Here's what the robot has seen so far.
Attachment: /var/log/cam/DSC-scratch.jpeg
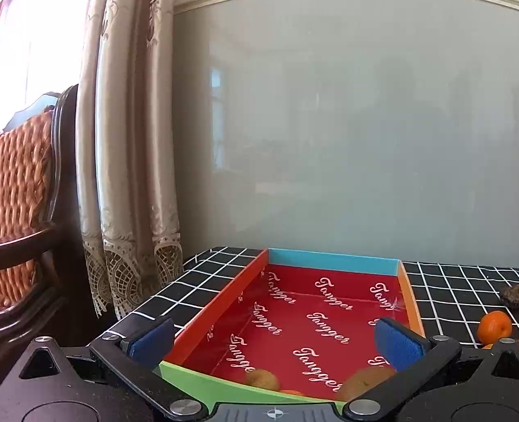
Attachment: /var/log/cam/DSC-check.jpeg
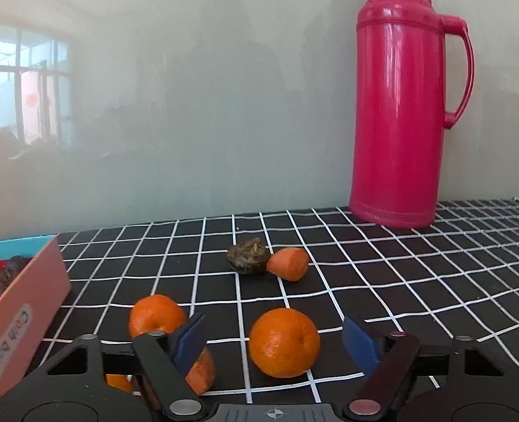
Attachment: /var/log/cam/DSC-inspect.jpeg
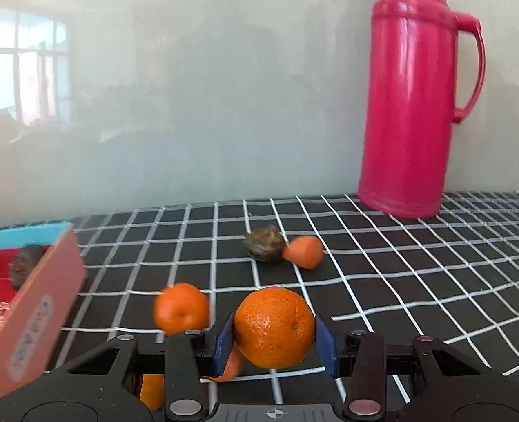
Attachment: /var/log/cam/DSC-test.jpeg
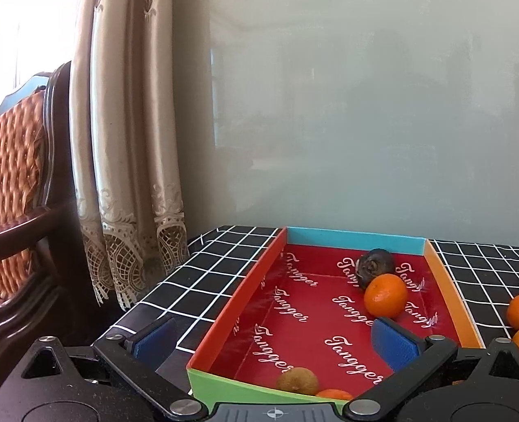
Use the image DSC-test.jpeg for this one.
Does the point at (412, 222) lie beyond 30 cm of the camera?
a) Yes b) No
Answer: a)
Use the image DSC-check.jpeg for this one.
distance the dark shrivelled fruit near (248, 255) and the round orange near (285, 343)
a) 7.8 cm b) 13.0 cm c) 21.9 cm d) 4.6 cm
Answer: b)
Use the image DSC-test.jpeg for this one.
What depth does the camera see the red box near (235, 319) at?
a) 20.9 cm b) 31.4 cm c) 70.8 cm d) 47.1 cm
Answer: a)
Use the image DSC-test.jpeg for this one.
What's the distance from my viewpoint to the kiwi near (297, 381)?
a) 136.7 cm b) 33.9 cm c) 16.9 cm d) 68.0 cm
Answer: c)
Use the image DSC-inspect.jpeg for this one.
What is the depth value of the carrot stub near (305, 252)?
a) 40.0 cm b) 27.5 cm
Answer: b)
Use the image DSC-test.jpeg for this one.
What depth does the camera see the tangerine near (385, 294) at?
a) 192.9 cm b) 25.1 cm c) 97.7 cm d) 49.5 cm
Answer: b)
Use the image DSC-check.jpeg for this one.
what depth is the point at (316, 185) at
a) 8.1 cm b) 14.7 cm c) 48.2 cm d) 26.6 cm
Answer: c)
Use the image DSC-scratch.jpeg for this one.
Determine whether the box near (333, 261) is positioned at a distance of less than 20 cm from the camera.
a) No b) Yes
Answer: a)
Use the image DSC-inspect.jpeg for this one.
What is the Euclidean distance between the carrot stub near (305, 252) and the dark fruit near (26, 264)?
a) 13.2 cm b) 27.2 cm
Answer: b)
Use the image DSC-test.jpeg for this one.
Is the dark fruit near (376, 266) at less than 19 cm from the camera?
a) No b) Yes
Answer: a)
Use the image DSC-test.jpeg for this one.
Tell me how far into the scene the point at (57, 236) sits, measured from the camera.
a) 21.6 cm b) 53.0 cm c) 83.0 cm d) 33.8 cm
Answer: b)
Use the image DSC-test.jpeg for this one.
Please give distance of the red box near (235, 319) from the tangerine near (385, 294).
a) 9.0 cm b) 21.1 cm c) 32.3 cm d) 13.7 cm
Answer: d)
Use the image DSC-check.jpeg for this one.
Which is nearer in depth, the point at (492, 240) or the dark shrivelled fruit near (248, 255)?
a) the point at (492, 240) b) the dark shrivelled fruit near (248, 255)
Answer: b)
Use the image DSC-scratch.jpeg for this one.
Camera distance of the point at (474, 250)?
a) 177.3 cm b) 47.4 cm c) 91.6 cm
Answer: b)
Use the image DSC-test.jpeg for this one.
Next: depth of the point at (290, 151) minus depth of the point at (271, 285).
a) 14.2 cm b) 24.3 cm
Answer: b)
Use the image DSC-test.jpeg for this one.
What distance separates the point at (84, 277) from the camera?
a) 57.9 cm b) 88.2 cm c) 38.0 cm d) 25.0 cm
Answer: a)
